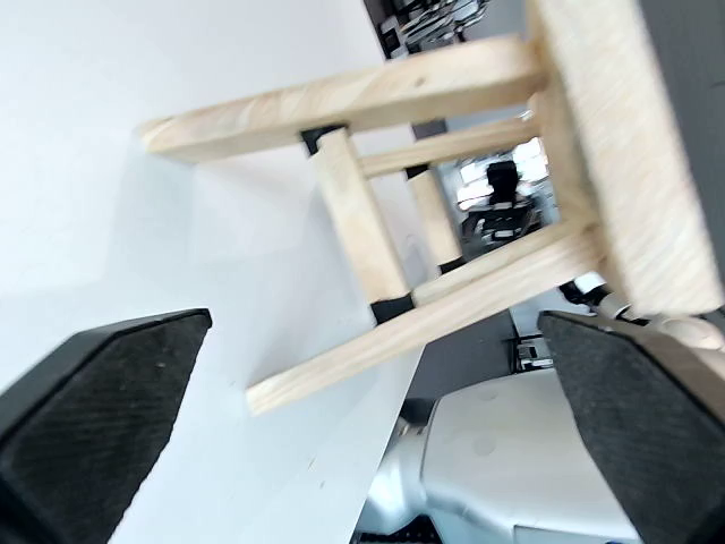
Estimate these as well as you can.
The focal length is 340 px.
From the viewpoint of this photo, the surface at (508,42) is 14.6 cm away.
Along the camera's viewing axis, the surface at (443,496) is 31.9 cm out.
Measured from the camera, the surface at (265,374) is 24.8 cm away.
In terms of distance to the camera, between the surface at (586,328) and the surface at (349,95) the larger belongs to the surface at (349,95).
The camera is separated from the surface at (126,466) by 6.6 cm.
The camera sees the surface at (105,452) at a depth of 6.1 cm.
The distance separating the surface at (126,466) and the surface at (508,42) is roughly 19.4 cm.
